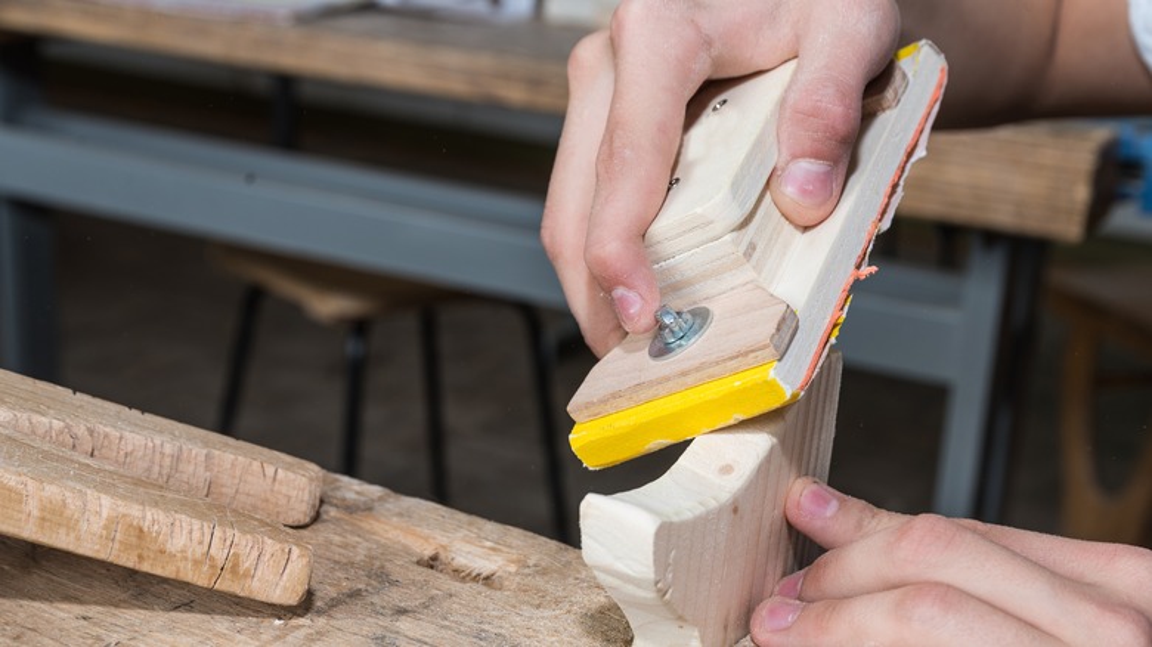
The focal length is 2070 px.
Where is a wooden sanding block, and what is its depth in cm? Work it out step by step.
Pixel: (749, 266)
Edge pixels: (598, 467), (923, 42)
Size in the image = √((923 - 598)² + (467 - 42)²) = 535 px
Physical size ≈ 17.0 cm
Distance from the camera = focal length × physical size / size in the image = 2070 × 17.0 / 535 = 65.8 cm
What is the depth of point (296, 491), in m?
0.700
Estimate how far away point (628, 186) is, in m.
0.679
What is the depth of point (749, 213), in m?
0.669
